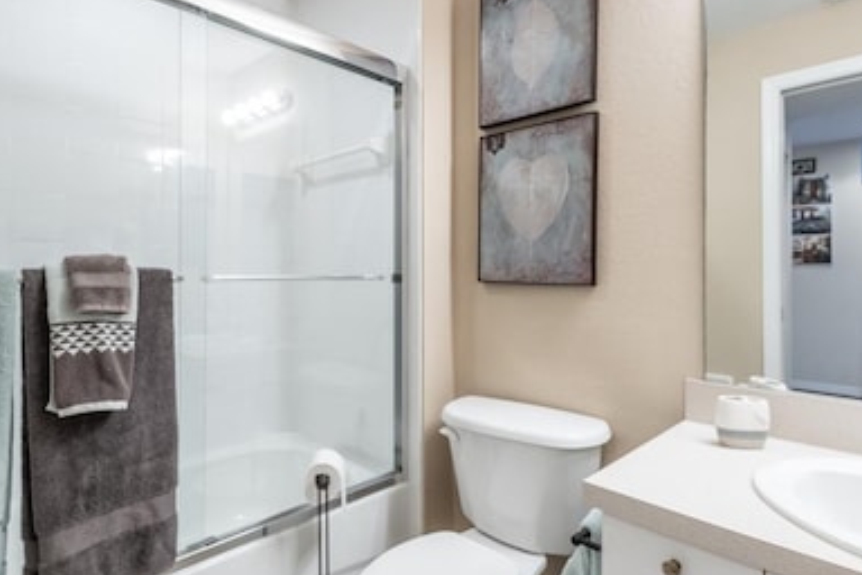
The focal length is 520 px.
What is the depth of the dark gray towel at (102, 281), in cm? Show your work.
Opposite edges: (65, 285), (134, 285)
Physical size ≈ 14.5 cm
Apparent size = 134 − 65 = 69 px
Depth = focal length × physical size ÷ apparent size = 520 × 14.5 ÷ 69 = 109.3 cm
